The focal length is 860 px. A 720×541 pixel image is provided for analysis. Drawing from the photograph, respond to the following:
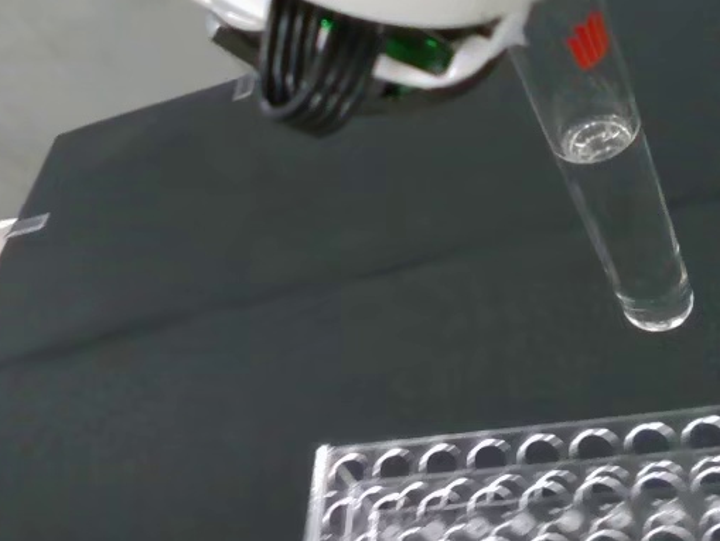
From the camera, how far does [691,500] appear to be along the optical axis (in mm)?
393

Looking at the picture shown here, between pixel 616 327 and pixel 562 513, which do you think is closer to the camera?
pixel 562 513

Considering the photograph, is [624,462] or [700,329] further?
[700,329]

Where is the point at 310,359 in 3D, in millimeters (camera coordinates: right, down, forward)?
(-33, 60, 583)

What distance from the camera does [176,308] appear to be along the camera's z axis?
67.2cm

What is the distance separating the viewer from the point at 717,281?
505 millimetres

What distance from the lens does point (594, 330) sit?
51.3cm

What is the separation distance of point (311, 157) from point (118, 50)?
1298mm

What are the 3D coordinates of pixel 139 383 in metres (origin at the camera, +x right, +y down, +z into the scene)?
(-0.161, 0.082, 0.630)

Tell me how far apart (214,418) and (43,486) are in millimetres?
131

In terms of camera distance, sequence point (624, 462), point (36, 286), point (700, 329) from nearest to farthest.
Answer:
point (624, 462) < point (700, 329) < point (36, 286)

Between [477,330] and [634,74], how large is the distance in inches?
9.92

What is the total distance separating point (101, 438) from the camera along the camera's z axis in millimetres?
607

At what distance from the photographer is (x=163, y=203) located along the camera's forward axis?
2.550ft

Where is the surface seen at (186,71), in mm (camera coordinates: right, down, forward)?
(-384, -440, 1903)

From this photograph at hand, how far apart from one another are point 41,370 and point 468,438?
1.329 feet

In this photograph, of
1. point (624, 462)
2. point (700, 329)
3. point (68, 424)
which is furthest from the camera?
point (68, 424)

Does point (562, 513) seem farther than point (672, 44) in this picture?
No

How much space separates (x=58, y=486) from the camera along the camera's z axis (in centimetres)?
59.2

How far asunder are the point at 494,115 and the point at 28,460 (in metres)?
0.43

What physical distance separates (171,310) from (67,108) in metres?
1.51

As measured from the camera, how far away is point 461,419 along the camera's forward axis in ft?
1.66

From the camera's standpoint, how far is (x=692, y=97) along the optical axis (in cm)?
61.4
